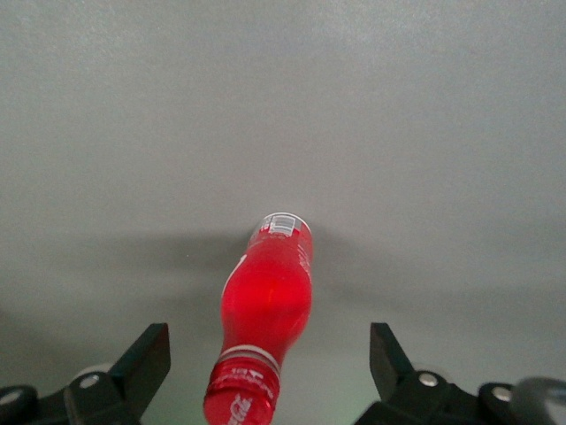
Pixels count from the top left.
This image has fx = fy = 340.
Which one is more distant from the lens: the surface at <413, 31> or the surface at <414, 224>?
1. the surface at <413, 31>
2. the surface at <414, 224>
2
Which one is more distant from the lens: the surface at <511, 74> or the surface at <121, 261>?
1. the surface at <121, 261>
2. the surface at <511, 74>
1
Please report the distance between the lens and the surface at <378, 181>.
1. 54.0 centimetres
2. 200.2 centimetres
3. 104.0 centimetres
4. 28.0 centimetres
4
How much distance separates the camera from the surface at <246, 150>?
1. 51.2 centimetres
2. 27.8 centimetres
2
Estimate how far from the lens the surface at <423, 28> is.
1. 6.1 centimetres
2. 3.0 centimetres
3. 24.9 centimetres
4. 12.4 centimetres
3
